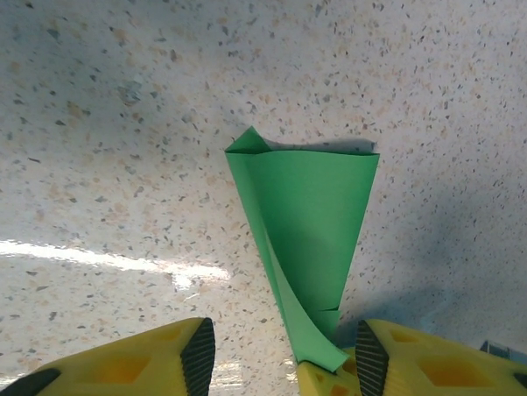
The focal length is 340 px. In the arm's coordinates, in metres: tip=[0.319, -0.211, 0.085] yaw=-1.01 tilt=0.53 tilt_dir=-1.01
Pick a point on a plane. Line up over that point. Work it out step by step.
Plane: at (306, 210)
Spot straight below the gripper: (201, 221)
Offset right in the image ≈ 0.055 m
Offset up in the image ≈ -0.007 m, after correcting for the viewing angle (in raw pixels, the point is above the landing spot)
Image right, in the arm's axes = (cos(yaw), sin(yaw)) = (cos(-1.01), sin(-1.01)) = (0.532, -0.847)
Image up, in the arm's axes = (-sin(yaw), cos(yaw)) = (0.847, 0.532)
Move = offset right · image right + offset up · image up = 0.055 · (0.532, -0.847) + (-0.007) · (0.847, 0.532) = (0.023, -0.050) m
Goal = tip + move = (0.319, -0.211) + (0.023, -0.050) = (0.342, -0.261) m
Length of the move = √(0.023² + (-0.050)²) = 0.055 m
Lined up already (within 0.02 m)? 0.055 ≥ 0.02, so no
